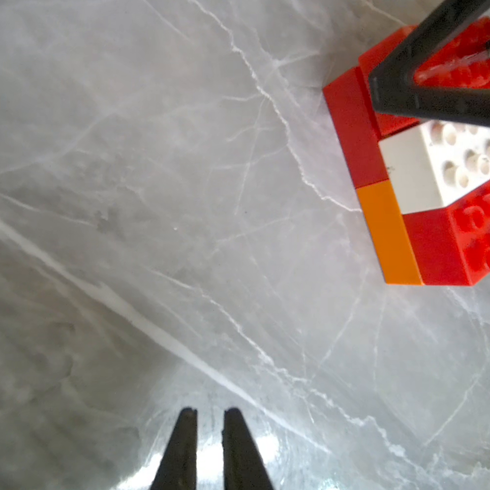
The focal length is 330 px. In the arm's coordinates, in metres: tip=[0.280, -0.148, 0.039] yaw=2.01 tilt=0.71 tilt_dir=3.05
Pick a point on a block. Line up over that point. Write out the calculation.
Block: at (417, 176)
Spot straight below the gripper: (177, 399)
Gap right in the picture ≈ 0.093 m
Gap up in the picture ≈ 0.080 m
Picture right, in the arm's axes = (cos(yaw), sin(yaw)) = (cos(2.01), sin(2.01)) = (-0.425, 0.905)
Picture up, in the arm's axes = (-sin(yaw), cos(yaw)) = (-0.905, -0.425)
Move = gap right × picture right + gap up × picture up = 0.093 × (-0.425, 0.905) + 0.080 × (-0.905, -0.425) = (-0.112, 0.050) m
Goal = tip + move = (0.280, -0.148) + (-0.112, 0.050) = (0.168, -0.098) m
Length of the move = √((-0.112)² + 0.050²) = 0.123 m
Lined up already (within 0.02 m)? 0.123 ≥ 0.02, so no
